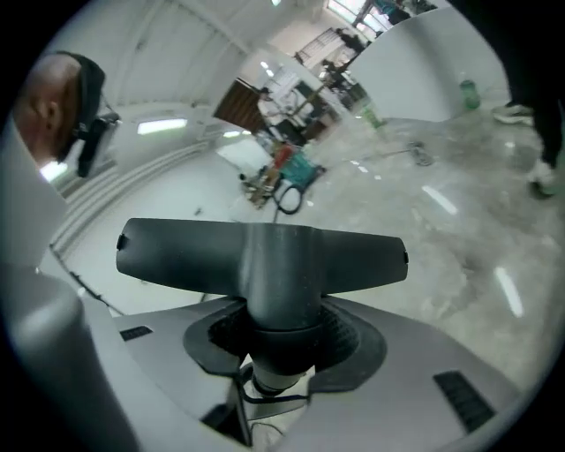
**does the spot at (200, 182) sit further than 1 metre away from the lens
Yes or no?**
yes

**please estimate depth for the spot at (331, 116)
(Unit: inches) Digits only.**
97.4

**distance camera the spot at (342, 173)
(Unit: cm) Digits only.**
90.3

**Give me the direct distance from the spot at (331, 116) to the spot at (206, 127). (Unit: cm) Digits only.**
322.8

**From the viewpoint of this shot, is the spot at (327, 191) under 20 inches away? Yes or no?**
no

